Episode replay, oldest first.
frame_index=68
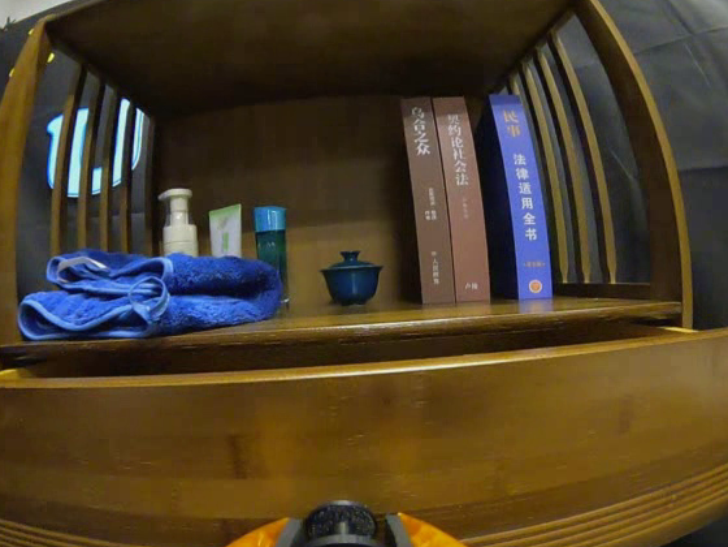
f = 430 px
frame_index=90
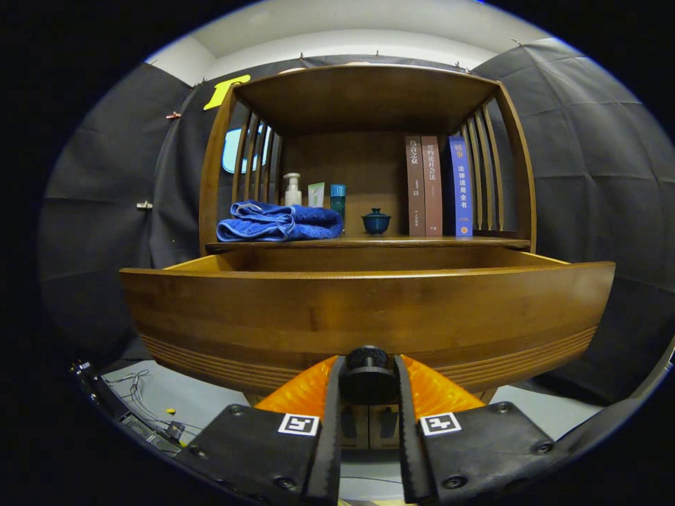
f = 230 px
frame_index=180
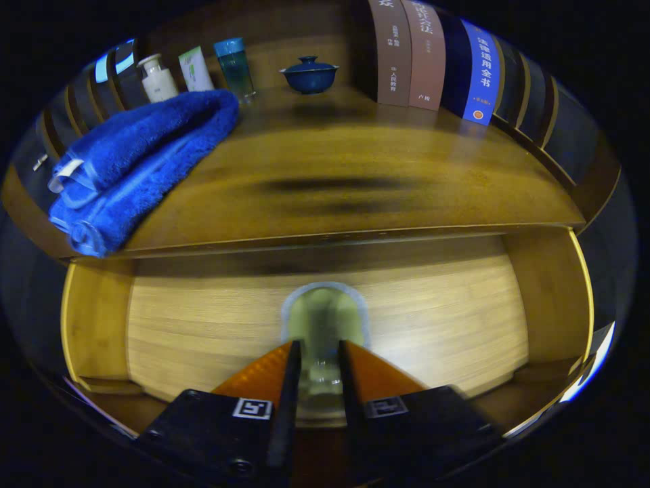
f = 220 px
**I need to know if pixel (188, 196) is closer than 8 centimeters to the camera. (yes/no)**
No

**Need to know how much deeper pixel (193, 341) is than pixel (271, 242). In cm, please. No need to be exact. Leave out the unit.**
7

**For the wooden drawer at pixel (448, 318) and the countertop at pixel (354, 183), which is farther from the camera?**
wooden drawer

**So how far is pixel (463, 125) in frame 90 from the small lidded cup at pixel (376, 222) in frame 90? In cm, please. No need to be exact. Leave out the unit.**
40

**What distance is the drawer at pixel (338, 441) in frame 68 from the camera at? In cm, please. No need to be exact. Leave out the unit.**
13

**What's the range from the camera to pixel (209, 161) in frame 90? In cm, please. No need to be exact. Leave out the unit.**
32

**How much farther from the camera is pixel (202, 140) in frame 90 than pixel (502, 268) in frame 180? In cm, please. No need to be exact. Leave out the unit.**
76

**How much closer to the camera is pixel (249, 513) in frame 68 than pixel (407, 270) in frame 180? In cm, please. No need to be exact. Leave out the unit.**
7

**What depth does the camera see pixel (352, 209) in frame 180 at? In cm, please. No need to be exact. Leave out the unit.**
10

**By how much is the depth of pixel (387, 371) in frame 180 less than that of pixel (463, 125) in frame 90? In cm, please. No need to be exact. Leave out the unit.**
37

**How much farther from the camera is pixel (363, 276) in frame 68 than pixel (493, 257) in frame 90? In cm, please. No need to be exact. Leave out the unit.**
17

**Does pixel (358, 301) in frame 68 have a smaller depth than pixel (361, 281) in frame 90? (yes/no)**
No

